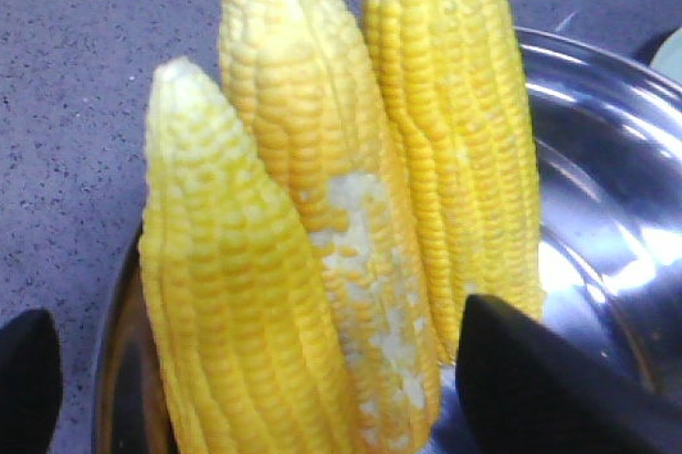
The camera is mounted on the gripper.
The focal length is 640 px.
fingers to the bright yellow husked corn cob @ (x=441, y=39) forward along the gripper's pointing direction (millimeters) ... 74
gripper line to the bright yellow husked corn cob @ (x=441, y=39), vertical (wrist cam) (millimeters) ... up by 45
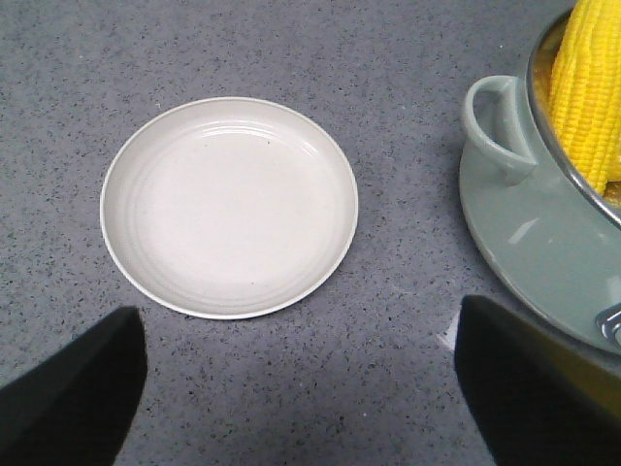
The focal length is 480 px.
fingers to the bright yellow husked corn cob @ (x=585, y=83) forward along the gripper's pointing direction (millimeters) ... 210
gripper line to the bright yellow husked corn cob @ (x=585, y=83), vertical (wrist cam) (millimeters) ... up by 36
